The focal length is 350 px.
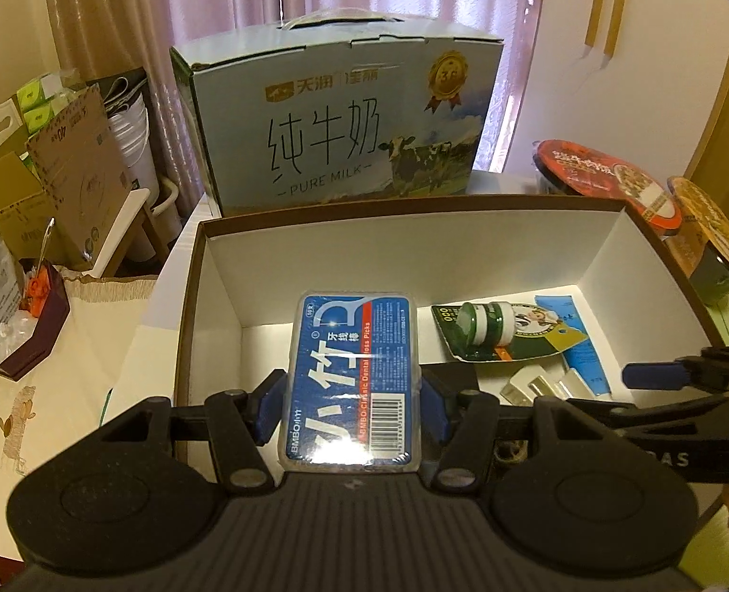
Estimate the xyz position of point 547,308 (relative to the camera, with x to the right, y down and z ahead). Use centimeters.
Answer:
(17.3, 1.2, 30.4)

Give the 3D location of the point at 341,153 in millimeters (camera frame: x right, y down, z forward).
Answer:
(-17, -108, 252)

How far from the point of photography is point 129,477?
0.166 ft

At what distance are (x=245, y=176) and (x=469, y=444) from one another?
8.45 inches

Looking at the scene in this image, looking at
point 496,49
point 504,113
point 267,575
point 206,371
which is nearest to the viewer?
point 267,575

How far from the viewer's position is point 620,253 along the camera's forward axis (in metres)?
0.258

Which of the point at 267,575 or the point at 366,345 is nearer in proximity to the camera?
the point at 267,575

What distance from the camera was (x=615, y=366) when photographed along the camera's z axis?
270mm

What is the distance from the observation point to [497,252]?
261mm

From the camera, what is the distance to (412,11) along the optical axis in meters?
0.835

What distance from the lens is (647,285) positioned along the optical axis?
0.230 meters

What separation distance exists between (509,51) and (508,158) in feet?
1.430

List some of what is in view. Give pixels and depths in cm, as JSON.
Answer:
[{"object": "blue dental floss pick box", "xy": [352, 378], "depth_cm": 13.7}, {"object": "milk carton", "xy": [345, 126], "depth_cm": 23.5}, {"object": "brown storage box", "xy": [188, 292], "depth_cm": 16.2}]

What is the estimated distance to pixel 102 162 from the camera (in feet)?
2.526

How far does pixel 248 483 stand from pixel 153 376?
0.809 ft

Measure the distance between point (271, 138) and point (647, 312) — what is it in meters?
0.327

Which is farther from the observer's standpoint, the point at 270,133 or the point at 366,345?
the point at 270,133

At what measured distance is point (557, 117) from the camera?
837 mm
